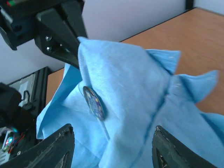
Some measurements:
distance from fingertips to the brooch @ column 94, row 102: 6.2 cm.
